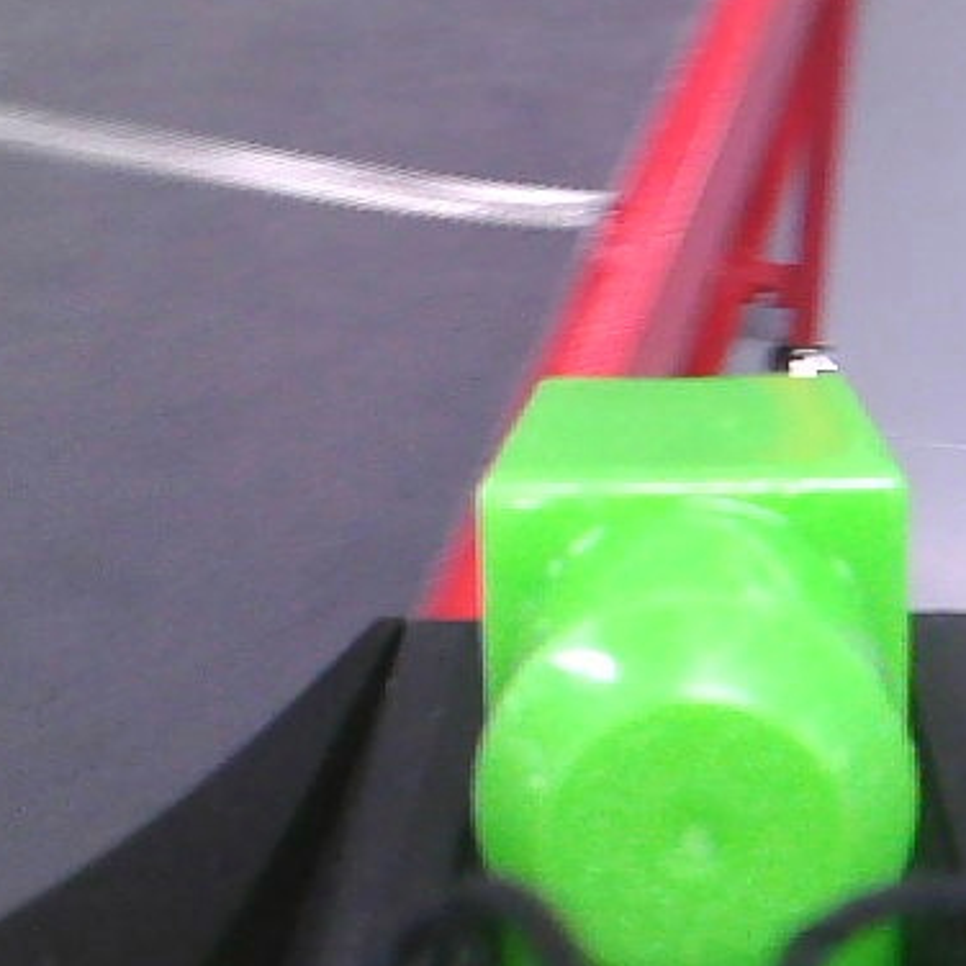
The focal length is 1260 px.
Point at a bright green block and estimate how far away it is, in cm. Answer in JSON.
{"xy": [697, 769], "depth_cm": 8.2}
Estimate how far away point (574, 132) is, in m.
0.644
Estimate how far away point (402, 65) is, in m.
0.693
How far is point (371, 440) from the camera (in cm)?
50.3
